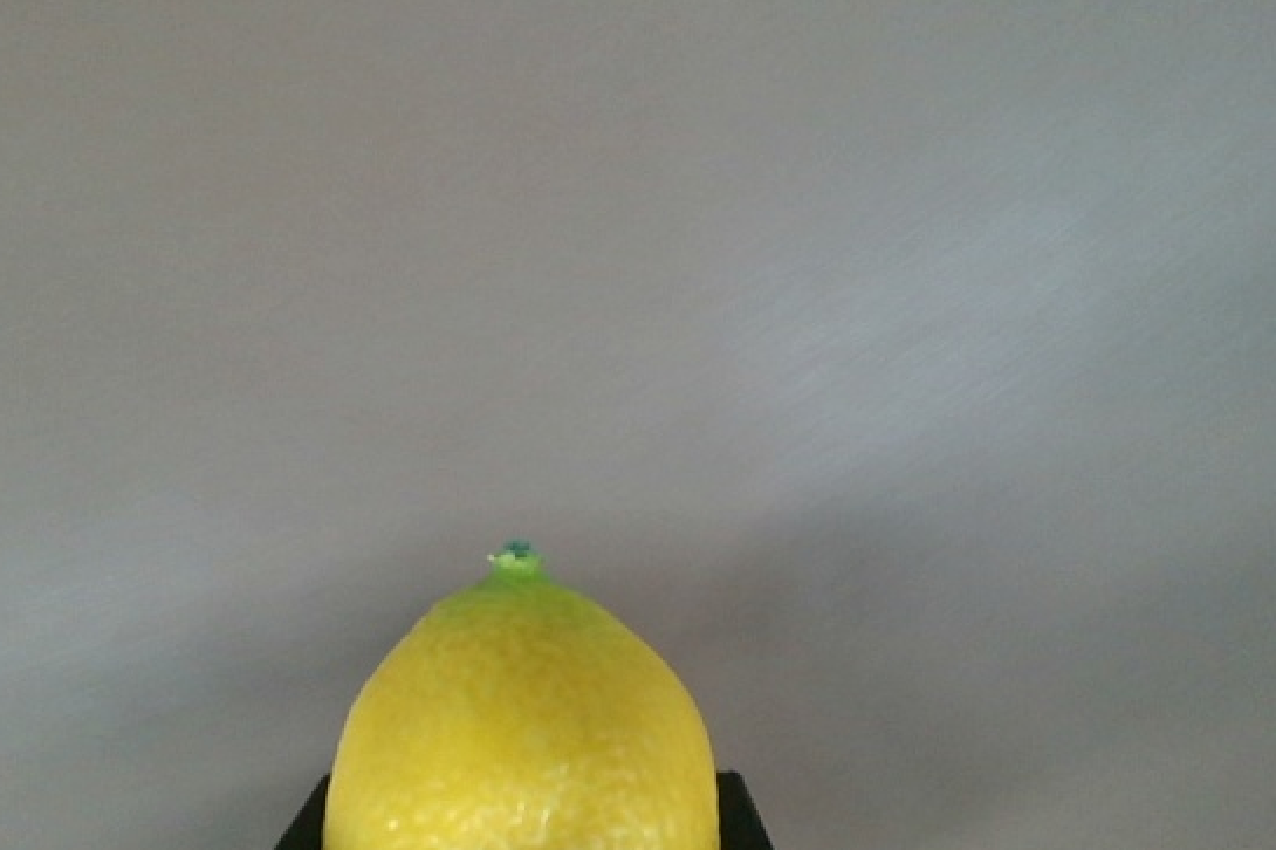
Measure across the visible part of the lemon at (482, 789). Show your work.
Real size ≈ 5.8 cm
Edges: (331, 789), (715, 789)
Size in pixels = 715 - 331 = 384 px
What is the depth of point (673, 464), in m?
0.23
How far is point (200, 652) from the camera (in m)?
0.25
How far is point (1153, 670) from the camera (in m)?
0.22
